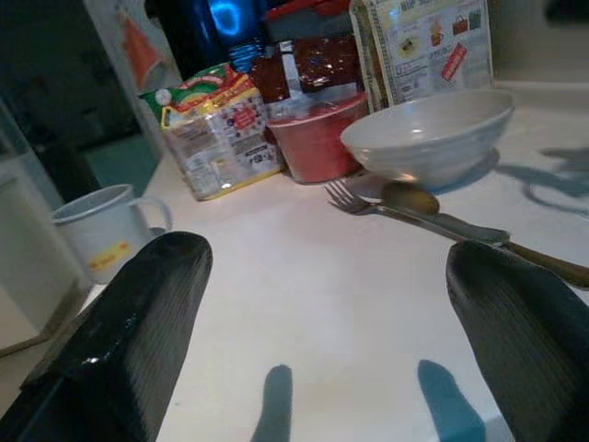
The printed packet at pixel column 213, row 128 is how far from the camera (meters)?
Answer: Maybe 0.493 meters.
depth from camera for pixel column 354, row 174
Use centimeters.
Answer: Roughly 44.4 centimeters.
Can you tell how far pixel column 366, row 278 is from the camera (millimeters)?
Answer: Its depth is about 261 millimeters.
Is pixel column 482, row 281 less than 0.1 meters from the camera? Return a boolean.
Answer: True
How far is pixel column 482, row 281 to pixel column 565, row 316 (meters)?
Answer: 0.020 meters
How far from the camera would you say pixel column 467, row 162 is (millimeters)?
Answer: The depth is 316 millimeters.
